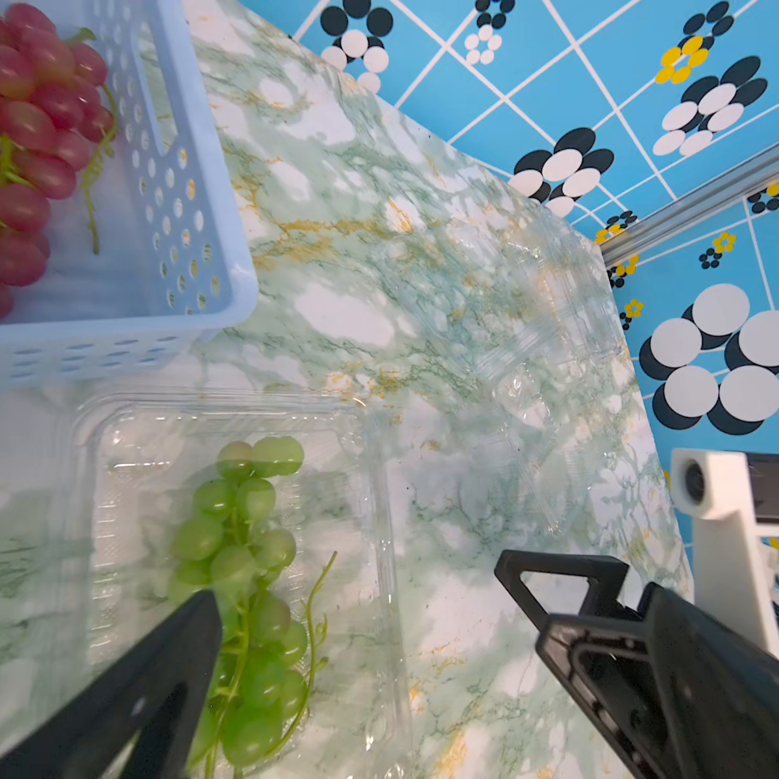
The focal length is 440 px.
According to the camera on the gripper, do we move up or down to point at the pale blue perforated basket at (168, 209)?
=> up
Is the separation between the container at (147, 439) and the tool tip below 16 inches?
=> Yes.
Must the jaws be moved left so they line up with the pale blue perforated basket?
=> Yes.
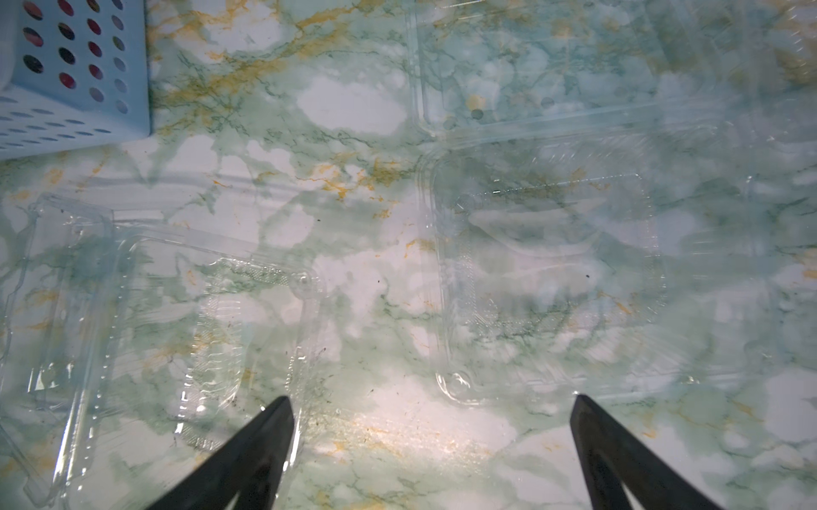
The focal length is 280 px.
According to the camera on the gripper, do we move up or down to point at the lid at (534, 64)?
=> up
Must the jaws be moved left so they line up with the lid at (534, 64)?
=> No.
